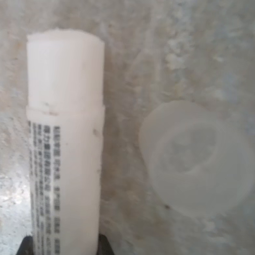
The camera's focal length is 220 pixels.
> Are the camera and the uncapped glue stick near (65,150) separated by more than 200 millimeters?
no
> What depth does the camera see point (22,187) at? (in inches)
Around 3.5 inches.
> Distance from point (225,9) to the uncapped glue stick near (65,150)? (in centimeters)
I get 6.3 centimeters.
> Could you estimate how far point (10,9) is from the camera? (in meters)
0.072 meters, roughly.
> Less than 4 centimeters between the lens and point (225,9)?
no
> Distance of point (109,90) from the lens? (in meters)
Depth: 0.082 meters.
